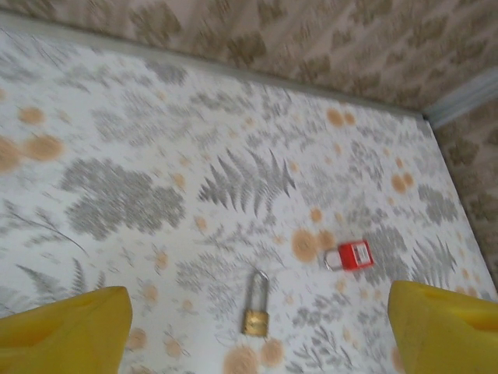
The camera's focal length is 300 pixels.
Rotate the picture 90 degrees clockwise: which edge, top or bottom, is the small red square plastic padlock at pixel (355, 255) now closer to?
bottom

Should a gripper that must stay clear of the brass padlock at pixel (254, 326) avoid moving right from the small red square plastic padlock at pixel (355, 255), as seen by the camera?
no

